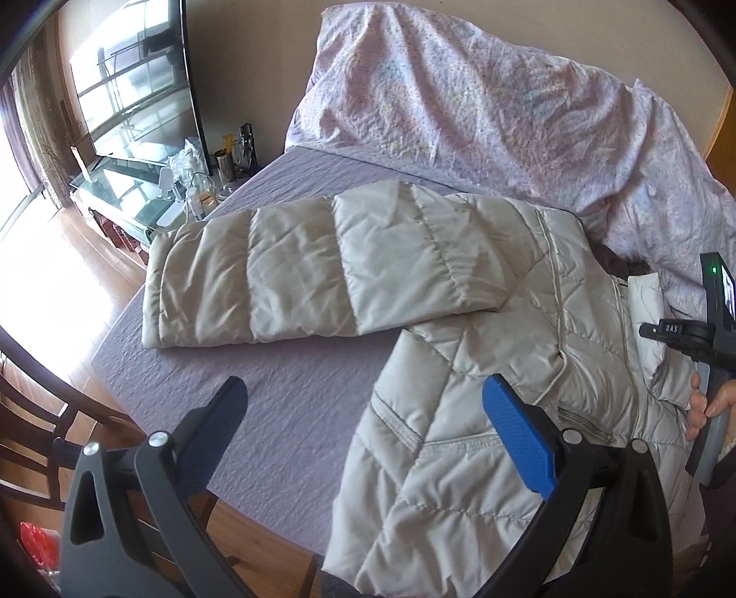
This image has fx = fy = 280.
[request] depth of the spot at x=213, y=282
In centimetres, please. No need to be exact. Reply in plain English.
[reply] From where the picture was taken, the spot at x=213, y=282 is about 25 centimetres away.
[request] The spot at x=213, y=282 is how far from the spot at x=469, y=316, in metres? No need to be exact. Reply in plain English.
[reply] Taking depth into account, the spot at x=469, y=316 and the spot at x=213, y=282 are 0.24 metres apart.
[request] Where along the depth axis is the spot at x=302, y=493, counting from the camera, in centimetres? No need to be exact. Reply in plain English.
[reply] The spot at x=302, y=493 is at a depth of 18 centimetres.
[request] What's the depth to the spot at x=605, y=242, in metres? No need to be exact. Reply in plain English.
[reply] The spot at x=605, y=242 sits 0.37 metres from the camera.
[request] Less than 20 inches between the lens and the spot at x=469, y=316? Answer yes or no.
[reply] Yes
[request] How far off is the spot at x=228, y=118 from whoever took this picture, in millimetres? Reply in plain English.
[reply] The spot at x=228, y=118 appears at a camera distance of 712 millimetres.
